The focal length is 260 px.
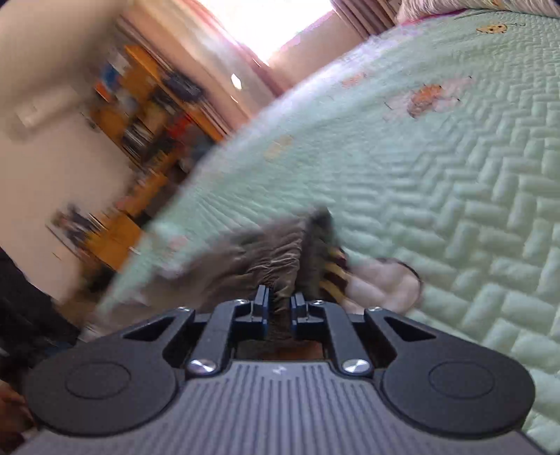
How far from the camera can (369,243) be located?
18.1 centimetres

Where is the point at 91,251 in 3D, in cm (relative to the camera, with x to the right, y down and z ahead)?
(-126.3, 15.5, 141.4)

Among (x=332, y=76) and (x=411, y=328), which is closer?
(x=411, y=328)

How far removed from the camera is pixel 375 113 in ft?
1.140

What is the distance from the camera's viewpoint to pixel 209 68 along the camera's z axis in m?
2.138

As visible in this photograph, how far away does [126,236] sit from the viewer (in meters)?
1.672

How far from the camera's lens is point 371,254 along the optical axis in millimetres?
172

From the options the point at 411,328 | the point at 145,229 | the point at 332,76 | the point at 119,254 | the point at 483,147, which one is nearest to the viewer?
the point at 411,328

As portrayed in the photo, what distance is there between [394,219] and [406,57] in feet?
1.759

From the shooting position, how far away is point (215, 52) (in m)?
2.065

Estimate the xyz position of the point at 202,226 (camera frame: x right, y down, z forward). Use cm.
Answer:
(-17.4, -0.4, 56.3)

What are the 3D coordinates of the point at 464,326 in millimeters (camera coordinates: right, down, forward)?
(88, 47, 95)

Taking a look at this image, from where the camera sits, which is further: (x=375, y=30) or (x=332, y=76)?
(x=375, y=30)

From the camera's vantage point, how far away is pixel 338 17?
1.756 m

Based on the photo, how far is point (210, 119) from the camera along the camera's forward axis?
237.1 cm

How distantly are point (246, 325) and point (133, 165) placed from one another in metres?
3.108

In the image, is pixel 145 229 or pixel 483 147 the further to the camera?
pixel 145 229

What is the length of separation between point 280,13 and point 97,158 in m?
2.359

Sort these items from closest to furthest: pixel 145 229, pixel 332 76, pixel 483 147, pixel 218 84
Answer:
1. pixel 483 147
2. pixel 332 76
3. pixel 145 229
4. pixel 218 84

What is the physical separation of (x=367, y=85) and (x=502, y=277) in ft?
1.750

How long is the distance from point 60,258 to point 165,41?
89.50 inches

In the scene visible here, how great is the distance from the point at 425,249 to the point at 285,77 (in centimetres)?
253.2

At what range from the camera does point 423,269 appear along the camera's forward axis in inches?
5.27
